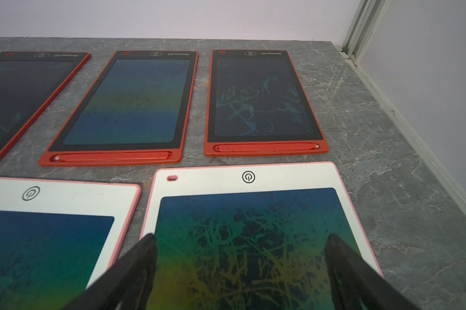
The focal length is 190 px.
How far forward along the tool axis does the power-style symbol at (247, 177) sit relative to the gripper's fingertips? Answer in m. 0.096 meters from the fingertips.
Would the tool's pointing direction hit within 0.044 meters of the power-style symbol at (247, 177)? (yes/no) Yes.
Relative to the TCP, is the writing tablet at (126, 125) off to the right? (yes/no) No.
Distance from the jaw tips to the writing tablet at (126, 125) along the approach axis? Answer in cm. About 15.4 centimeters.
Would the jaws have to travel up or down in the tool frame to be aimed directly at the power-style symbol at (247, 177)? Shift down.
